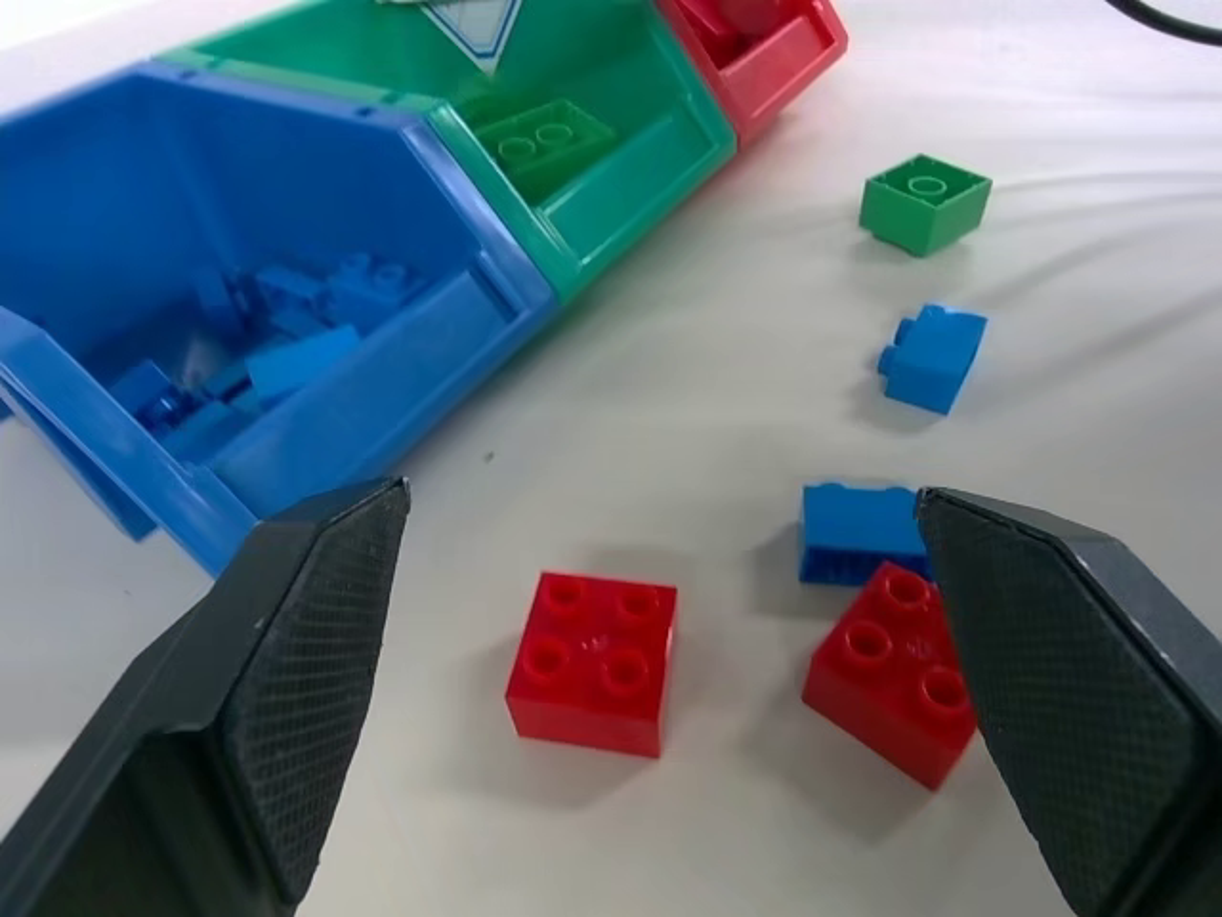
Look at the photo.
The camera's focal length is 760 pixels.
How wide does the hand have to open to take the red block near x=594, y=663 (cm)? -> About 3.1 cm.
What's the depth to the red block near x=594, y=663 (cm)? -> The camera is 15.4 cm from the red block near x=594, y=663.
